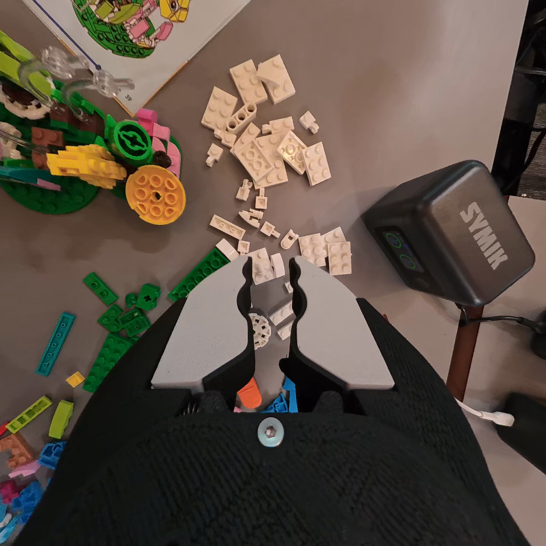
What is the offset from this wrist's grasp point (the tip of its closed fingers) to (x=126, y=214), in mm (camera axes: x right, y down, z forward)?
(-100, -32, 12)

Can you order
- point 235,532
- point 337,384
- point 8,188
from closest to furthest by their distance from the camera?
1. point 235,532
2. point 337,384
3. point 8,188

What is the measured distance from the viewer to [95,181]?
0.363 ft

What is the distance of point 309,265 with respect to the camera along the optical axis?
11.7cm

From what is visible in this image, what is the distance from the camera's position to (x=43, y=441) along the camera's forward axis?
17.1cm

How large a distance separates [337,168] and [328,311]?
12.3 cm

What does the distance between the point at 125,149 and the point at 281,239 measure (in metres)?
0.10

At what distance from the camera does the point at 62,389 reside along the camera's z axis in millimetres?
168

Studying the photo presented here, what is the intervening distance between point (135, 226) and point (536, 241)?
0.32 metres

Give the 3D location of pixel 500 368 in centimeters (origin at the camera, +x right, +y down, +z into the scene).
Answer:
(20.4, 8.6, 20.6)

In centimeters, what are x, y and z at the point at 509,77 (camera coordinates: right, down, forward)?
(17.6, -14.5, 17.0)

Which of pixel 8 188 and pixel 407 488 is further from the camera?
pixel 8 188

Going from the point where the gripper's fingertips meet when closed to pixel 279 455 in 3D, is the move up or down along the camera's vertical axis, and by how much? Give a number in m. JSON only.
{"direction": "down", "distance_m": 0.045}

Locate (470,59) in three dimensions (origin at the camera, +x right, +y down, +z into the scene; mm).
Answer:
(143, -155, 166)

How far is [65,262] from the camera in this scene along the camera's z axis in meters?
0.16

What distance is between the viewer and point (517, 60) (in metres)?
0.21

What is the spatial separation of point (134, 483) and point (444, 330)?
0.23 m

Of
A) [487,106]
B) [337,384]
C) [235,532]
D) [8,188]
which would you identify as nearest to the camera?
[235,532]

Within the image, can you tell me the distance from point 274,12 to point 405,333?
0.25m

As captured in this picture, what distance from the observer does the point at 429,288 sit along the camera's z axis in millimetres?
153

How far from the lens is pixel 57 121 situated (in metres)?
0.12

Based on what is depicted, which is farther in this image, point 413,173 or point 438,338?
point 438,338

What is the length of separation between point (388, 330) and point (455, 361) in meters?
0.18

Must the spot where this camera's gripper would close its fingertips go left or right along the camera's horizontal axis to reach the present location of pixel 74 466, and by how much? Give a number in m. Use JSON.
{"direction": "left", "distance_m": 0.041}

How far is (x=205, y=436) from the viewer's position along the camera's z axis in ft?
0.16

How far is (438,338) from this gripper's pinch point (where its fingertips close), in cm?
16.3

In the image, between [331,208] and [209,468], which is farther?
[331,208]
